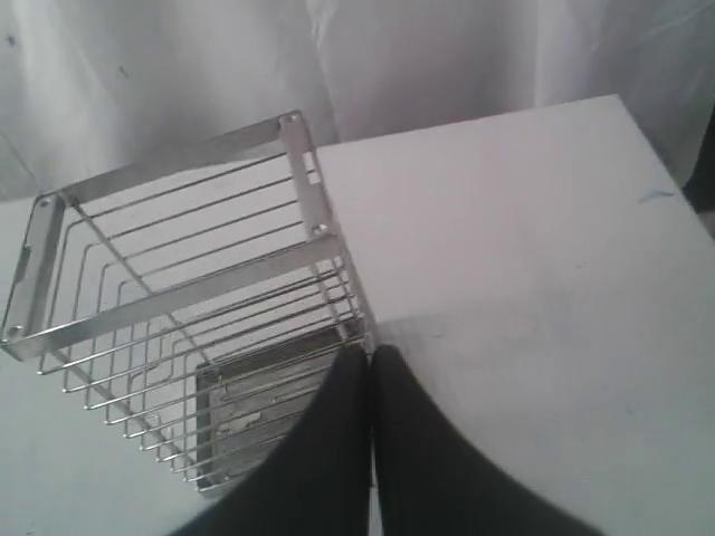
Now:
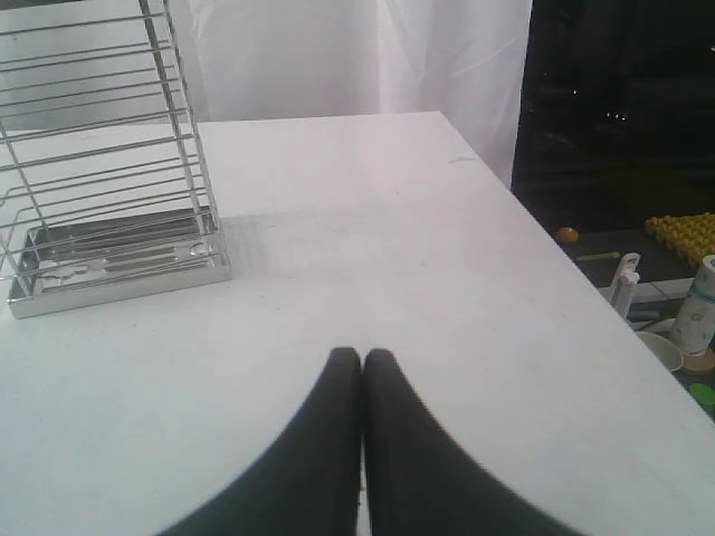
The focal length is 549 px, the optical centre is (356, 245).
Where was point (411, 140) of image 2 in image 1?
[586, 158]
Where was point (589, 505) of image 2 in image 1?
out of view
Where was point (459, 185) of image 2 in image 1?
[661, 250]
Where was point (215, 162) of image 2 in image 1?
[356, 215]
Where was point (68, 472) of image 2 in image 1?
out of view
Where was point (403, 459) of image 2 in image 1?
on the gripper
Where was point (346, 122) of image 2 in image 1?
[498, 127]
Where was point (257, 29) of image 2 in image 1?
[385, 23]
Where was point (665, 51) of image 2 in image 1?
out of view
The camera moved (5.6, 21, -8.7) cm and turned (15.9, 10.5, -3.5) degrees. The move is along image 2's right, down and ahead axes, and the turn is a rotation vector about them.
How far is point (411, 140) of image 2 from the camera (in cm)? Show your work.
Same point in image 1: (586, 158)
Lens distortion: small
Corrected for the turn = (586, 158) rotated by (-15.9, -10.5, 3.5) degrees = (474, 323)
Shift in y = 323 - 140 = 183 px
Pixels from centre = 323 - 245 = 78 px
Depth = (focal length · move down - pixels from centre · move ahead) / shift = (549 · 21 - 78 · (-8.7)) / 183 = (11529 - (-678.6)) / 183 = 12207.6 / 183 = 66.7 cm
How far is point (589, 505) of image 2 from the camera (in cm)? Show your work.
Same point in image 1: out of view, so can't triangulate
Depth by eye ≈ 27.8 cm
